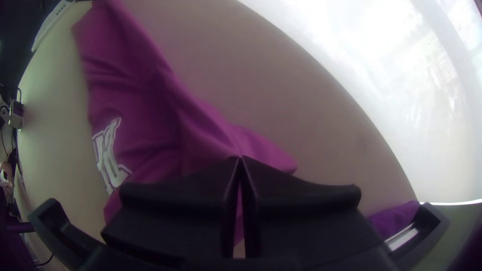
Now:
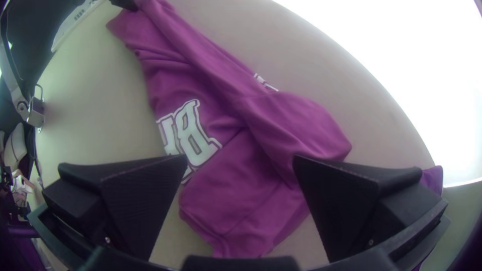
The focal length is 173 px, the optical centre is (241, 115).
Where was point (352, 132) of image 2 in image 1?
[296, 165]
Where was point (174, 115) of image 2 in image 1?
[104, 133]
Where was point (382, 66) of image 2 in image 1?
[358, 77]
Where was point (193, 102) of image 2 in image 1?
[115, 122]
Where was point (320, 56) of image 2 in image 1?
[268, 65]
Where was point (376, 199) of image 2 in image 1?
on the gripper
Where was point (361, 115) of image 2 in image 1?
[314, 142]
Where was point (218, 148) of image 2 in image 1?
[128, 174]
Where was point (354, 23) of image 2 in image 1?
[330, 21]
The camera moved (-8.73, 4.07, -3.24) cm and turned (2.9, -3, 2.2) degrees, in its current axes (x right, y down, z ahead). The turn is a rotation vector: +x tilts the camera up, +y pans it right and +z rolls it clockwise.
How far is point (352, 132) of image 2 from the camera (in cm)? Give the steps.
Match in image 1: (296, 165)
Lens distortion: too large to triangulate
Depth by eye ~ 21.7 cm
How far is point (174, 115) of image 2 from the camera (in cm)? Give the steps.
Match in image 1: (104, 133)
Lens distortion: too large to triangulate
Depth by eye ~ 21.8 cm
